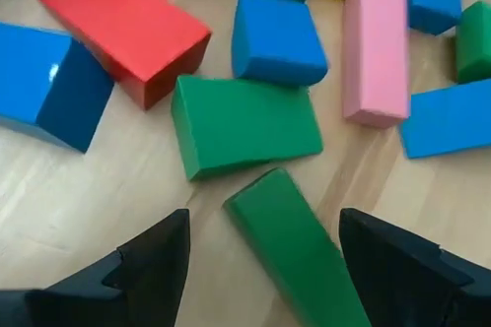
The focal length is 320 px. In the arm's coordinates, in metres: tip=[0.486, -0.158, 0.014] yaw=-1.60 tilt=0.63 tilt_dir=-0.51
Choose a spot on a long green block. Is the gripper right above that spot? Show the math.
Long green block: pixel (298, 256)
Where the gripper would land: (261, 226)
Error right in the image ≈ 0.011 m
Error up in the image ≈ -0.010 m
Image right, in the arm's axes = (cos(yaw), sin(yaw)) = (cos(-1.60), sin(-1.60)) = (-0.029, -1.000)
Image up, in the arm's axes = (-sin(yaw), cos(yaw)) = (1.000, -0.029)
Move = error right × image right + error up × image up = 0.011 × (-0.029, -1.000) + (-0.010) × (1.000, -0.029) = (-0.010, -0.011) m
New position = tip + move = (0.486, -0.158) + (-0.010, -0.011) = (0.476, -0.169) m
Length of the move = √((-0.010)² + (-0.011)²) = 0.015 m
Lined up (within 0.02 m)? 0.015 < 0.02, so yes
